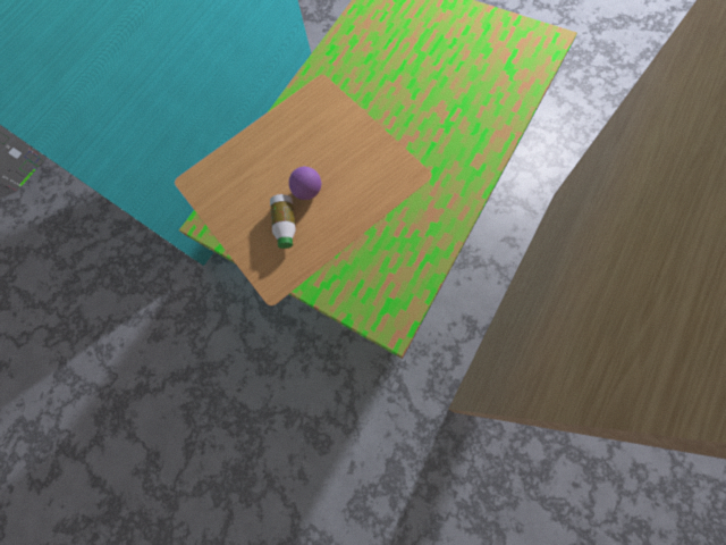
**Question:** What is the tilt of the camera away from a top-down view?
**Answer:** 19°.

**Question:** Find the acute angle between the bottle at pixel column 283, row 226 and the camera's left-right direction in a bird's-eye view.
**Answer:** 81°.

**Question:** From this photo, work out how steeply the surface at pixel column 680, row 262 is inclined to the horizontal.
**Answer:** 90°.

